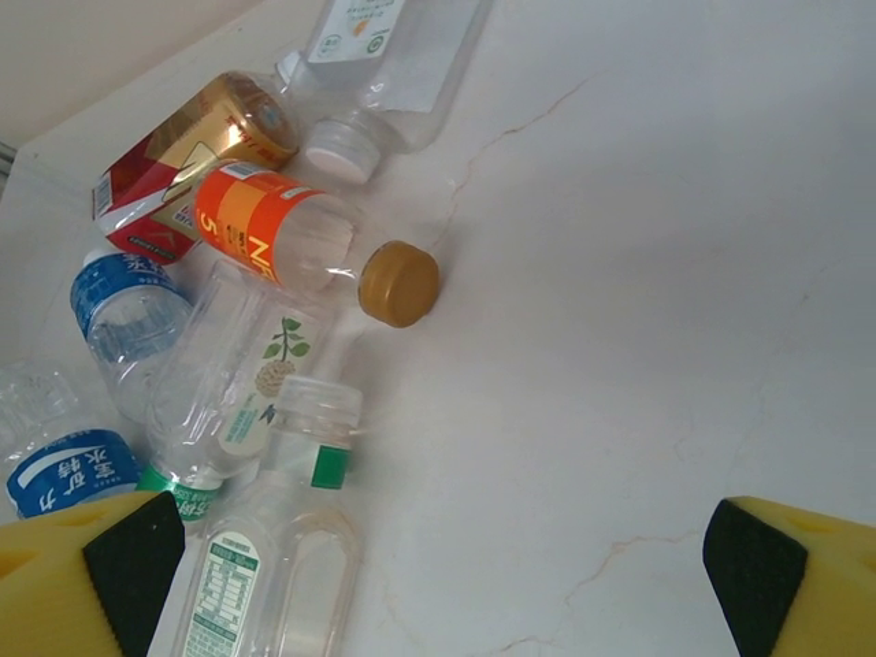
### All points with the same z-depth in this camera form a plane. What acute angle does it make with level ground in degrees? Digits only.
35

